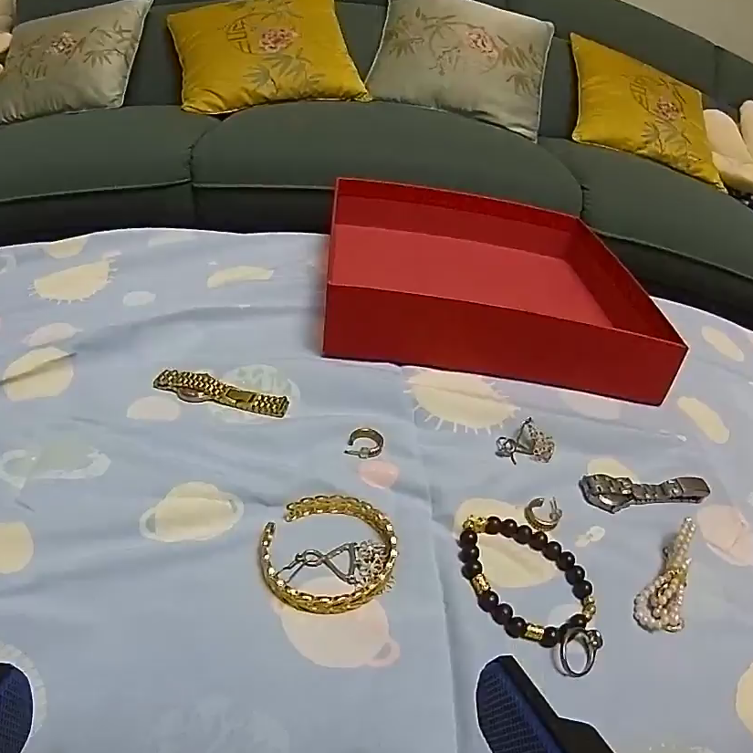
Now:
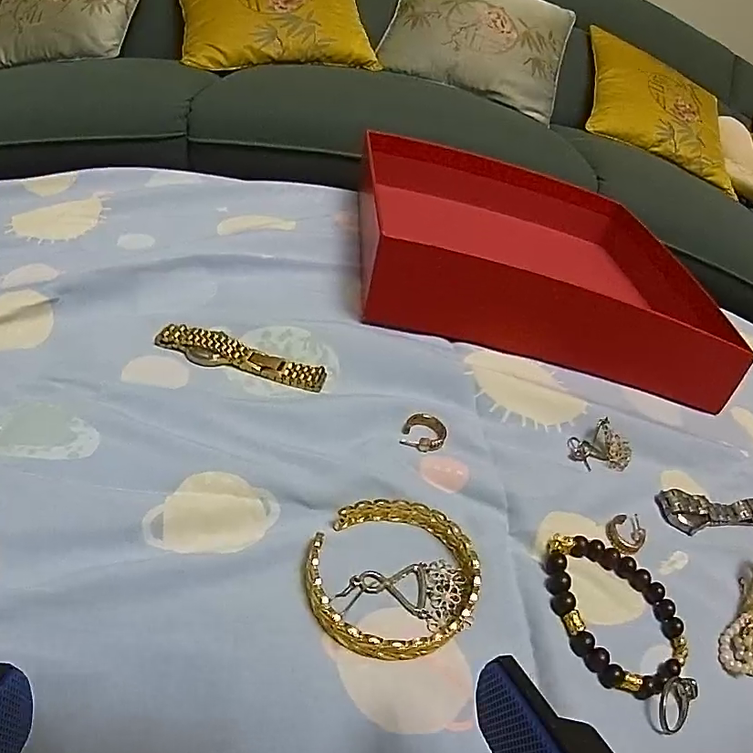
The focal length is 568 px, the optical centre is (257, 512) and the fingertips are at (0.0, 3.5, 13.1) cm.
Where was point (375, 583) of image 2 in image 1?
[314, 558]
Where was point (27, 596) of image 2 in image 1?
[58, 574]
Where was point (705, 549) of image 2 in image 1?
[628, 524]
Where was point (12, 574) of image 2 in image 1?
[46, 559]
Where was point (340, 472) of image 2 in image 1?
[294, 477]
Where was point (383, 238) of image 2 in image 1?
[331, 287]
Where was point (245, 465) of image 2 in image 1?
[220, 476]
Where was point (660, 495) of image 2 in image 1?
[583, 480]
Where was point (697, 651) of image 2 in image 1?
[606, 608]
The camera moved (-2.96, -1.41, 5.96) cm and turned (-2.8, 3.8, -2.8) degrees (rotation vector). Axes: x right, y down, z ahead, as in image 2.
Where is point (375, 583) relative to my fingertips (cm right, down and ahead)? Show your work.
Match in image 1: (314, 558)
Lens distortion: small
With the camera's turn undone = (314, 558) rotated by (2.8, -3.8, 2.8) degrees = (274, 532)
Parallax in x = 274 - 375 = -101 px
Pixels from centre = 274 - 257 = 17 px
Depth = (focal length * move right - pixels from centre * move ahead) / parallax = (568 * (-2.96) - 17 * 5.96) / (-101) = (-1681.28 - 101.32) / (-101) = -1782.6 / (-101) = 17.6 cm
Right of the camera = (x - centre x) * depth / focal length = (375 - 257) * 17.6 / 568 = 3.7 cm
Down from the camera = (y - centre y) * depth / focal length = (583 - 512) * 17.6 / 568 = 2.2 cm
From the fingertips = (right, down, depth) - fingertips = (3.7, 2.2, 17.6) - (0.0, 3.5, 13.1) = (3.7, -1.3, 4.5) cm
Between the fingers? no
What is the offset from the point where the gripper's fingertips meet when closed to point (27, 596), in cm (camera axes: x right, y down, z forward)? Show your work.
Match in image 1: (58, 574)
Lens distortion: large, but it mostly cancels out here
With the camera's turn undone = (58, 574) rotated by (2.8, -3.8, 2.8) degrees = (13, 536)
Parallax in y = 536 - 596 = -60 px
Pixels from centre = 536 - 512 = 24 px
Depth = (focal length * move down - pixels from centre * move ahead) / parallax = (568 * (-1.41) - 24 * 5.96) / (-60) = (-800.88 - 143.04) / (-60) = -943.92 / (-60) = 15.7 cm
Right of the camera ≈ -6.8 cm
Down from the camera ≈ 2.5 cm
From the fingertips = (right, down, depth) - fingertips = (-6.8, 2.5, 15.7) - (0.0, 3.5, 13.1) = (-6.8, -1.0, 2.6) cm
Between the fingers? no
